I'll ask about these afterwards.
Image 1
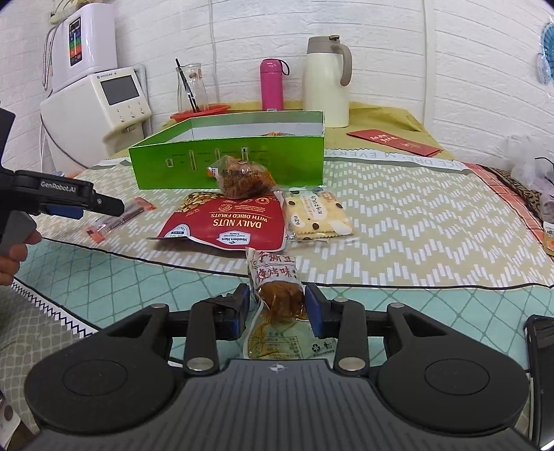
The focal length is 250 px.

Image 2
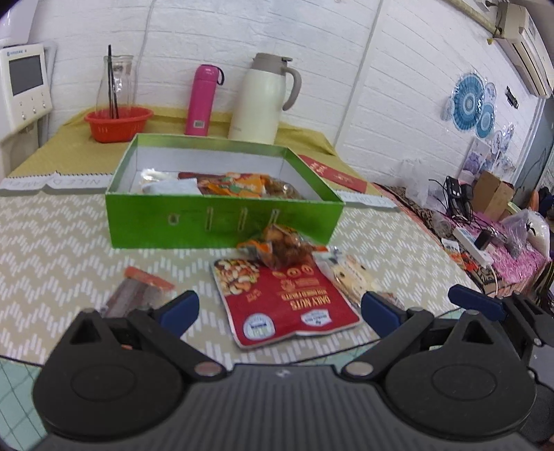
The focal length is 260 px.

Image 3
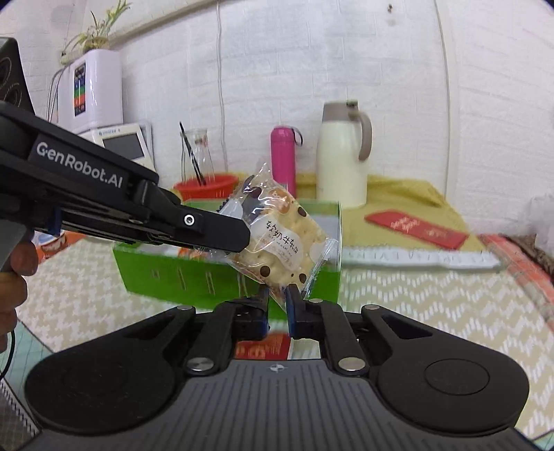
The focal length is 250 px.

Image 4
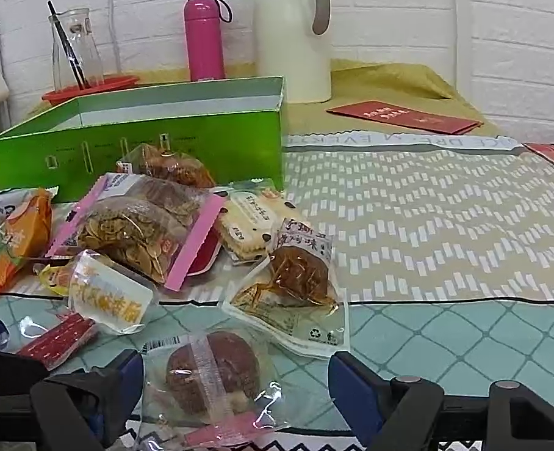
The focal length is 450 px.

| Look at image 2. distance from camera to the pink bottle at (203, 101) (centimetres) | 57.3 |
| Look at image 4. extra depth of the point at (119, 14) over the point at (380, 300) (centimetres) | 56.5 |
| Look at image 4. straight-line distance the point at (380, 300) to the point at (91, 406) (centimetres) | 17.5 |
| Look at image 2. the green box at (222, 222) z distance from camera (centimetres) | 26.9 |
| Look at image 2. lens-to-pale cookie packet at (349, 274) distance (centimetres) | 28.6 |
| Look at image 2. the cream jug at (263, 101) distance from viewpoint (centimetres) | 58.8 |
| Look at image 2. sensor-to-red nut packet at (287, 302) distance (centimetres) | 23.6 |
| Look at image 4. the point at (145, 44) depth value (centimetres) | 82.6 |
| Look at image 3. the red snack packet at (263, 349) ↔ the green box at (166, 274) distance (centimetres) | 13.9 |
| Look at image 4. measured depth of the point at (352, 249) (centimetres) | 28.3 |
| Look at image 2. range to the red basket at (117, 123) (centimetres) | 43.9 |
